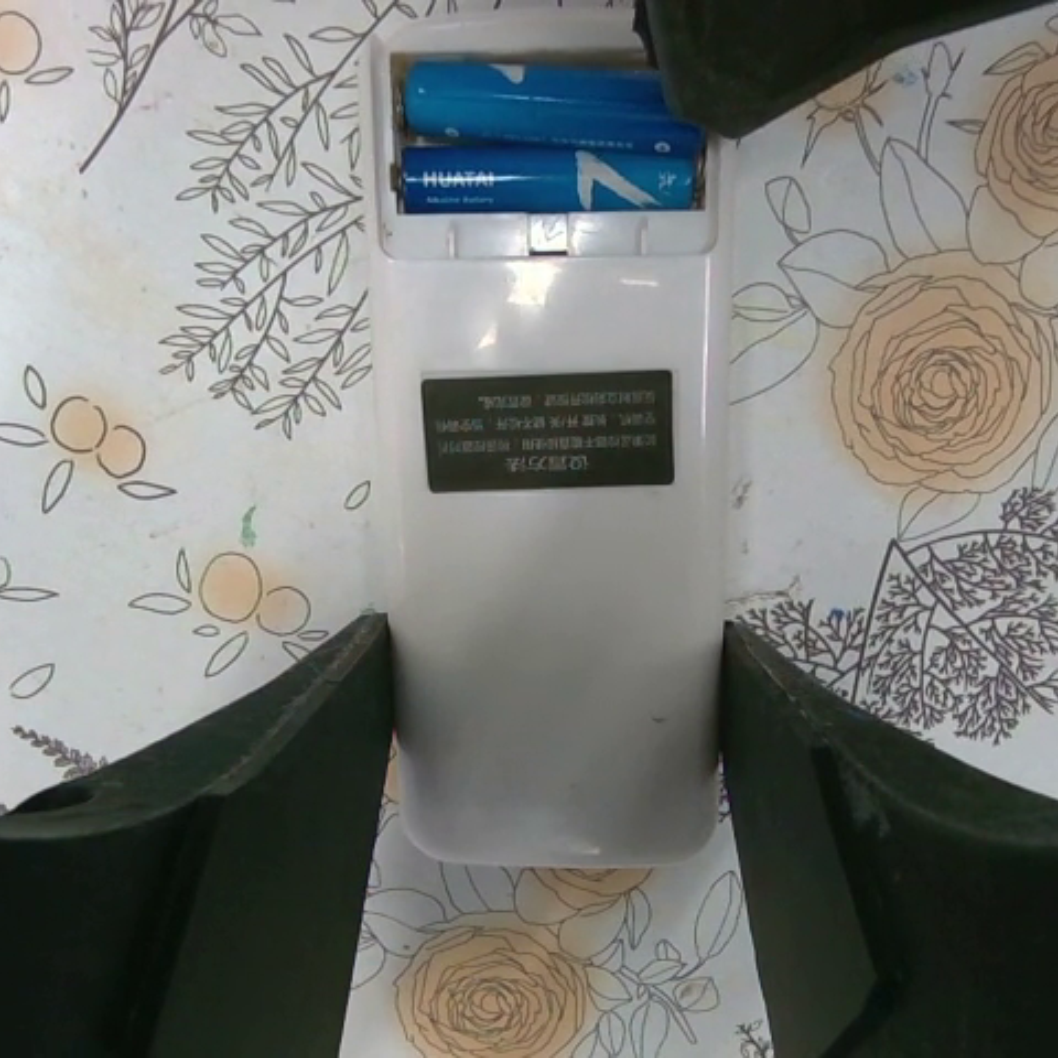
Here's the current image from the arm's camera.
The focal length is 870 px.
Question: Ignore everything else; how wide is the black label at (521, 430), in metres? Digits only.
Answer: 0.017

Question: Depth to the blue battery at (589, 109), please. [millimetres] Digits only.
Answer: 121

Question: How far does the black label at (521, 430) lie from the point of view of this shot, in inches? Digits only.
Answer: 5.0

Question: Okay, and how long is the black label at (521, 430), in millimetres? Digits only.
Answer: 36

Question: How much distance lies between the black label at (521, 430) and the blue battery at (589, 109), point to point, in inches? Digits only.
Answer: 1.8

